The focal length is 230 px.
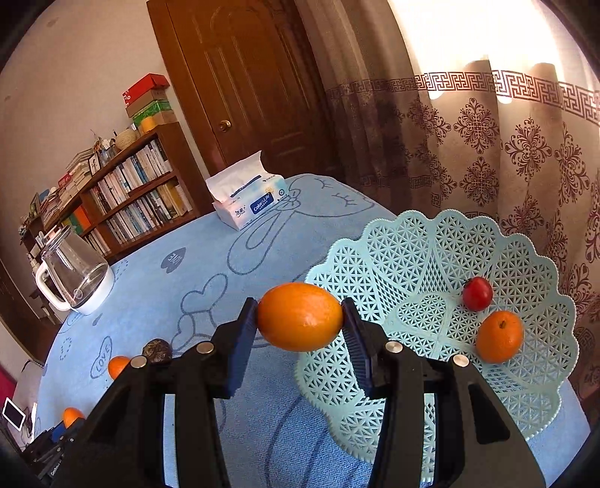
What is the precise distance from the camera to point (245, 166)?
0.42 m

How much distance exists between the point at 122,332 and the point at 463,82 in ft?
2.86

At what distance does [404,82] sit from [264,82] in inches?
30.30

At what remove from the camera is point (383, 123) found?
0.76 meters

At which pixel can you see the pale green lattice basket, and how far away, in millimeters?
[419, 255], 203 millimeters

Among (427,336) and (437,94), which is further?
(437,94)

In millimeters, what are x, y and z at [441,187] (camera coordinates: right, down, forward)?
(411, -166, 551)

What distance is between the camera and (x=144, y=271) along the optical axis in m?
0.41

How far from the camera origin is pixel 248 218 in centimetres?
40.6

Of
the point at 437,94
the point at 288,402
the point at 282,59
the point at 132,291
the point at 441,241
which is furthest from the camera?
the point at 282,59

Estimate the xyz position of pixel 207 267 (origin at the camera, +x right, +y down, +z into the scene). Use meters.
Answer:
(-0.139, 0.033, 0.338)

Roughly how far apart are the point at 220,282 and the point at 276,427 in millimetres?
204

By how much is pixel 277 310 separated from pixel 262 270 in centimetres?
19.1

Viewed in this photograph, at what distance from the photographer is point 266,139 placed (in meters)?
1.21

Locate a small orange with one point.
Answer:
(500, 336)

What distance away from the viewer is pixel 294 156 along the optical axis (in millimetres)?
1266

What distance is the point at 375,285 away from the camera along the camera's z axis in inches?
7.82

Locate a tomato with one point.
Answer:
(476, 294)

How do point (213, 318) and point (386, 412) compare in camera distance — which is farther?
point (213, 318)

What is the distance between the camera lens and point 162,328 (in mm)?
259
